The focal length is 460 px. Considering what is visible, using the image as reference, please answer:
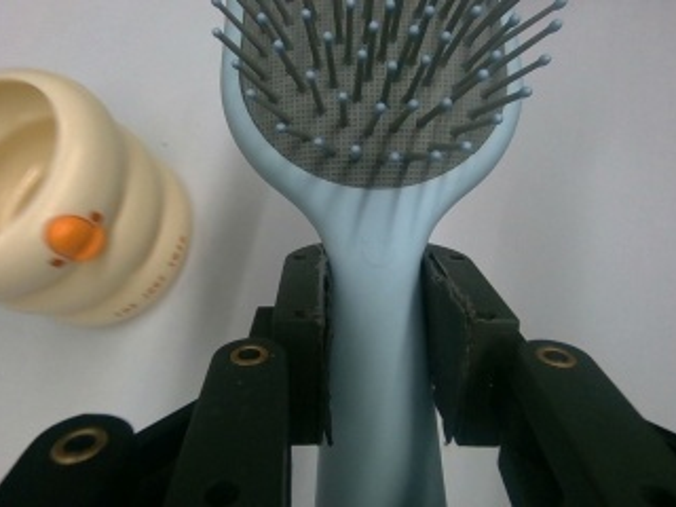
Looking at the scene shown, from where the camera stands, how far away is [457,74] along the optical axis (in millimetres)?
89

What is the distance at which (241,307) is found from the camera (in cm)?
24.9

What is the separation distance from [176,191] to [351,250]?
0.595 feet

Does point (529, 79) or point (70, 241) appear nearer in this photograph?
point (70, 241)

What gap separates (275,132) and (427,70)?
3.2cm

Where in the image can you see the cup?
[24, 195]

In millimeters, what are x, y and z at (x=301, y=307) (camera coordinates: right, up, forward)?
(-6, -9, 77)

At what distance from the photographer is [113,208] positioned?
0.623 ft

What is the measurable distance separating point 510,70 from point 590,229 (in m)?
0.174

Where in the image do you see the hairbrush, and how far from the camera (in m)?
[383, 307], 0.089 m

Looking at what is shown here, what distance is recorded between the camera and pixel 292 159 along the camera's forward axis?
0.302 feet

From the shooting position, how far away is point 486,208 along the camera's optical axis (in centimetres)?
24.6

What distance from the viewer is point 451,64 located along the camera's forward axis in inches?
3.50

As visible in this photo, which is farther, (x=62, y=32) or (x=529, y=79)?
(x=62, y=32)

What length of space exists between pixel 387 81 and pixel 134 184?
158 mm

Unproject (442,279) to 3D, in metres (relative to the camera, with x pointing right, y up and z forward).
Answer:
(0.020, -0.005, 0.086)

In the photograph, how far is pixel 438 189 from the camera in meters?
0.092

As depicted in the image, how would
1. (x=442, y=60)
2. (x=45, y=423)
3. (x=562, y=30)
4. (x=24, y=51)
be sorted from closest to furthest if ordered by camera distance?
(x=442, y=60), (x=45, y=423), (x=562, y=30), (x=24, y=51)

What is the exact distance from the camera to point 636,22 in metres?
0.266
